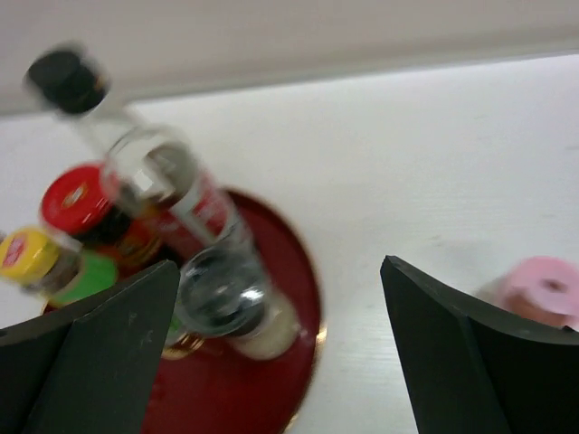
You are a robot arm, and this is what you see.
The fingertips would come level with the pink-cap bottle at (539, 289) after a forward move of two centimetres.
The straight-line distance between the gripper tips and the red tray at (213, 391) is twenty-three centimetres.
Horizontally, the pink-cap bottle at (539, 289) is offset from the gripper to the right.
